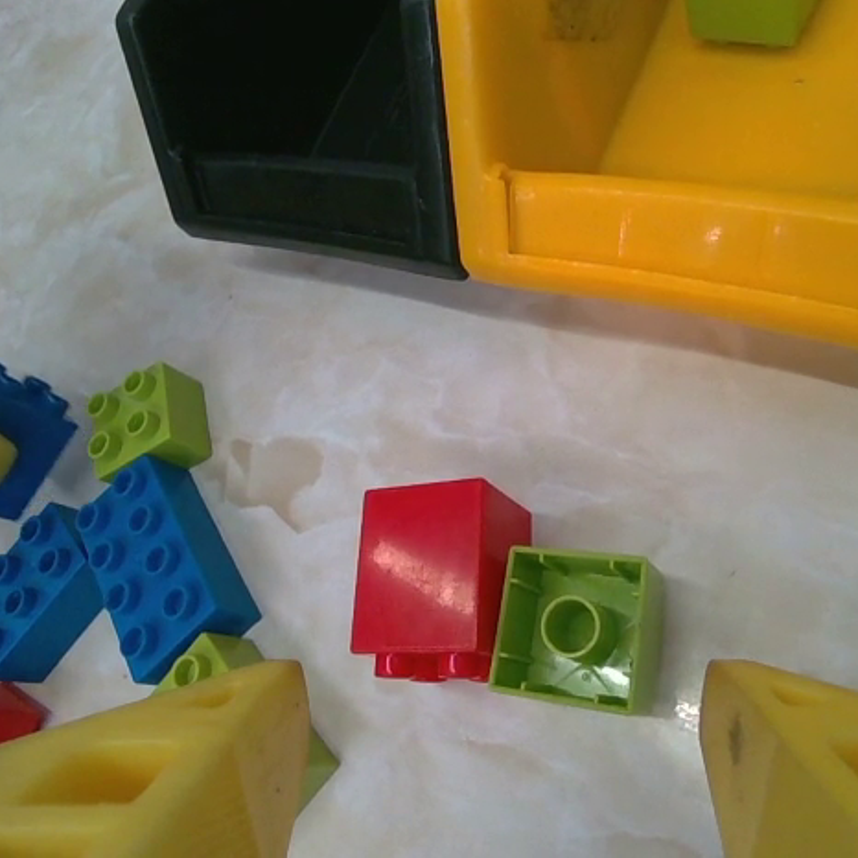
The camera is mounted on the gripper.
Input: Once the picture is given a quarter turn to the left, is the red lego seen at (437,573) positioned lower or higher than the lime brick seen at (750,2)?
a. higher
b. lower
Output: b. lower
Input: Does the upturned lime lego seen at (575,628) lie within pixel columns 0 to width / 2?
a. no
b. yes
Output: a. no
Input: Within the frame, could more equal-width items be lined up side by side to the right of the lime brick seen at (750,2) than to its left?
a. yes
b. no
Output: b. no
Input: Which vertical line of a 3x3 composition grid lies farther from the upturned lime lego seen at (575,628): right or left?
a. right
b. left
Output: b. left
